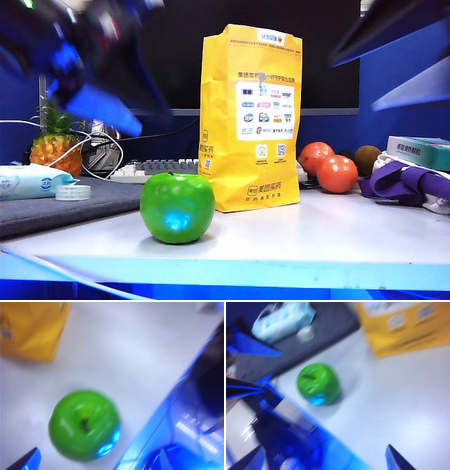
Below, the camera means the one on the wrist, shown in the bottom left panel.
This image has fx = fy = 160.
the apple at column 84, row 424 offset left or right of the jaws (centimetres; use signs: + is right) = -2.1
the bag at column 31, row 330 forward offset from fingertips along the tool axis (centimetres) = 14.5
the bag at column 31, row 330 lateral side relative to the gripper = left
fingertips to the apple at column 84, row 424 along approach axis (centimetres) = 5.2
